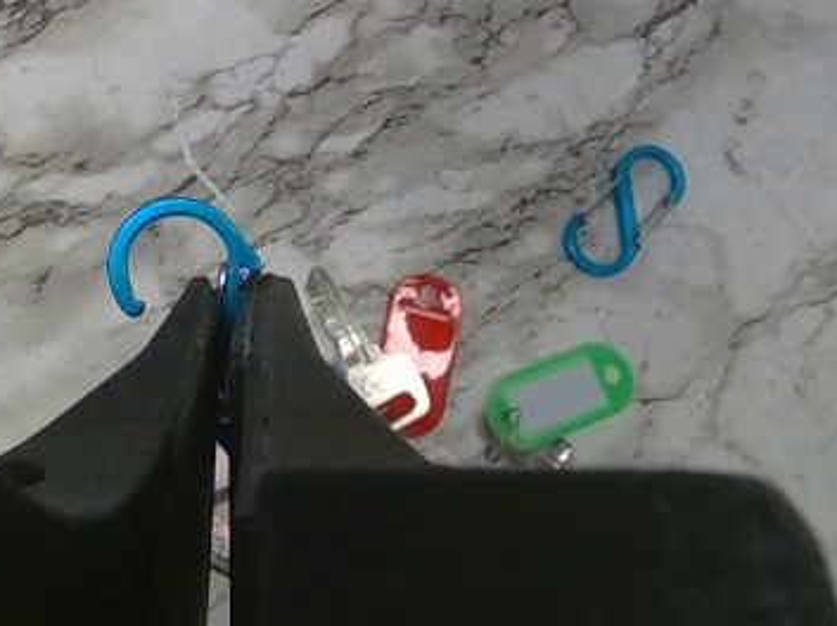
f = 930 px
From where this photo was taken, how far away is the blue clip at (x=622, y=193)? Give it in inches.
~11.8 inches
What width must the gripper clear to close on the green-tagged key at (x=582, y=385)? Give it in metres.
~0.022 metres
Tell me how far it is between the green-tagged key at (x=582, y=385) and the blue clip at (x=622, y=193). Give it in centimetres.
~6.4 centimetres
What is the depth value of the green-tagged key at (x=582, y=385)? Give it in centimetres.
~27.9 centimetres
